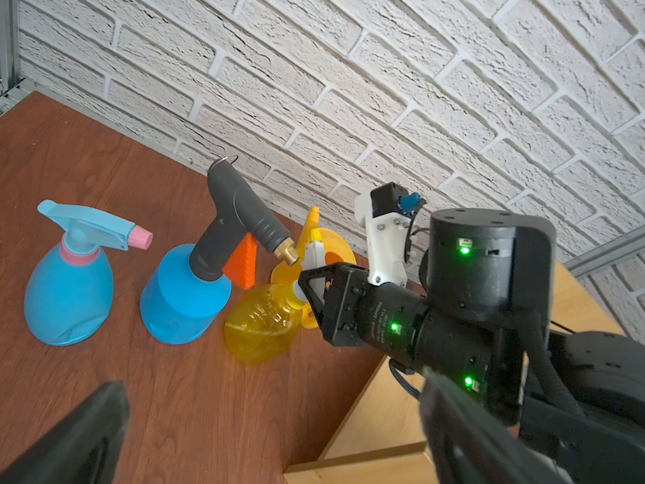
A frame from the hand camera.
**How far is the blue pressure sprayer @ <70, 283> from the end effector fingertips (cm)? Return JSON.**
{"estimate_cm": 27.1}

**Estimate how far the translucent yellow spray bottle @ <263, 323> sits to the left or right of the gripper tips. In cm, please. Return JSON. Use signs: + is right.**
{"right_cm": -1.8}

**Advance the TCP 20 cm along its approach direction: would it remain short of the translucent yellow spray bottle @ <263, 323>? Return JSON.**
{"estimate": true}

